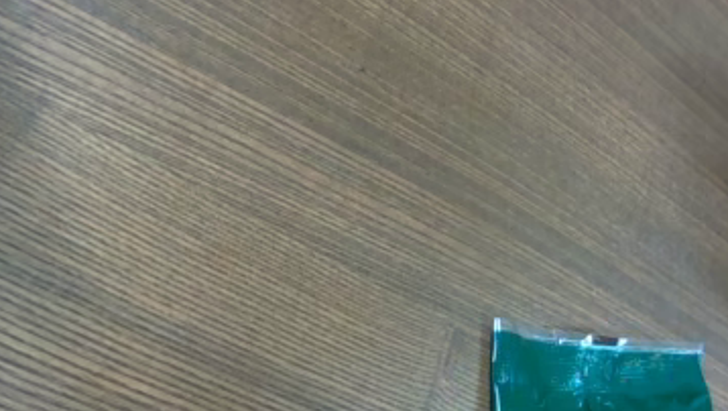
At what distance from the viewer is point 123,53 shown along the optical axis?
0.682ft

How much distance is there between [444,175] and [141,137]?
0.119 m

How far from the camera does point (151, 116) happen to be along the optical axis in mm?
208

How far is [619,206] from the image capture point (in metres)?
0.320

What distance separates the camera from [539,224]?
28.8 cm

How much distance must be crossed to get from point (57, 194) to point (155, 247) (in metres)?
0.032

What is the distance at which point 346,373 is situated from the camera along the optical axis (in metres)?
0.224

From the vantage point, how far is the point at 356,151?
24.7 cm

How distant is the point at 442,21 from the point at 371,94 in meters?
0.053

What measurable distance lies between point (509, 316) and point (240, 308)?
115 millimetres

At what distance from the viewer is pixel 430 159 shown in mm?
265

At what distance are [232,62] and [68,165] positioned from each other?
0.221 ft

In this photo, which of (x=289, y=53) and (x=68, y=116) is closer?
(x=68, y=116)

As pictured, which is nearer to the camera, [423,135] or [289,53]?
[289,53]

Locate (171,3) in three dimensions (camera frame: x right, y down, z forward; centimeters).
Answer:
(-6.4, -6.7, 22.1)

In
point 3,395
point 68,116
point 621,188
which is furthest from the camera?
point 621,188

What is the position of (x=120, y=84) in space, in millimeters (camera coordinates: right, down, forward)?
(-76, -38, 206)

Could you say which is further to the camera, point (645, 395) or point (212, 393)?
point (645, 395)

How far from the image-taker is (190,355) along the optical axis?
0.647 ft

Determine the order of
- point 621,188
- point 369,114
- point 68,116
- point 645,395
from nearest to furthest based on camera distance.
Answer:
1. point 68,116
2. point 369,114
3. point 645,395
4. point 621,188

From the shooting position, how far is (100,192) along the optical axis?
0.194 metres

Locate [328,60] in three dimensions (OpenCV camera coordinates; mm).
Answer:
(-14, -53, 249)
